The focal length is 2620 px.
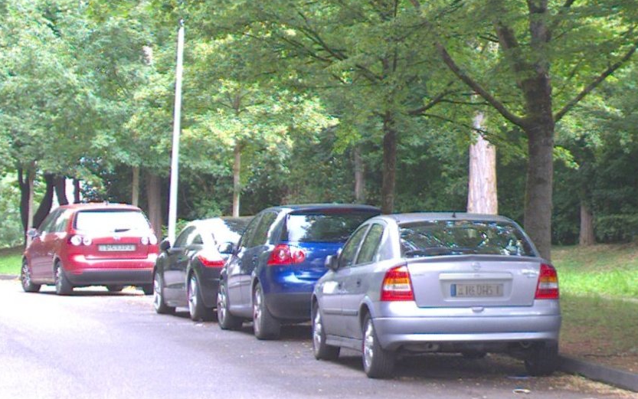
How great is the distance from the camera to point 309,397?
20.4 m

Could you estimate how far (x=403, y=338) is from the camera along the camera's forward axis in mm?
22326

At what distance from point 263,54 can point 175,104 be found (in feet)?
54.7

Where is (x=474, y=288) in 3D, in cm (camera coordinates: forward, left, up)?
(2221, -132, -75)

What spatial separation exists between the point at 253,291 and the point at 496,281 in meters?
9.09

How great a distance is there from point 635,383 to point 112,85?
3512 centimetres

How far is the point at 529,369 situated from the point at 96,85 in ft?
105

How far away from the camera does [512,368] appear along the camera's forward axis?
77.5 ft

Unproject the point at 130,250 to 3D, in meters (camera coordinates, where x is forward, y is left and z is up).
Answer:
(43.98, 3.14, -0.84)

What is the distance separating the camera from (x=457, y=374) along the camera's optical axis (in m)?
23.5

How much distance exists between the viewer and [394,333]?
22.6 metres

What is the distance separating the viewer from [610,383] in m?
22.0

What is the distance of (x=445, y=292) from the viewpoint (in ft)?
72.7

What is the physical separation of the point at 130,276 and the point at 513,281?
22.4 meters

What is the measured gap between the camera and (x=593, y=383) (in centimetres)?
2214

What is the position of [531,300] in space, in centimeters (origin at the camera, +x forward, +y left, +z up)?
(2223, -180, -85)

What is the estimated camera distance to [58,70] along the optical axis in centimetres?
5690
